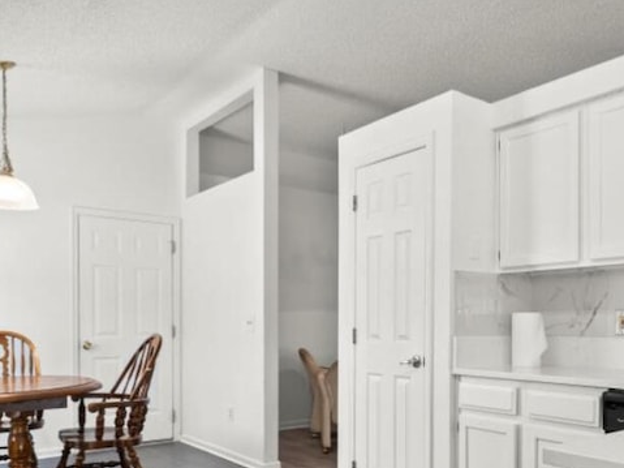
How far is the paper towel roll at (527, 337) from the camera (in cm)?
325.6
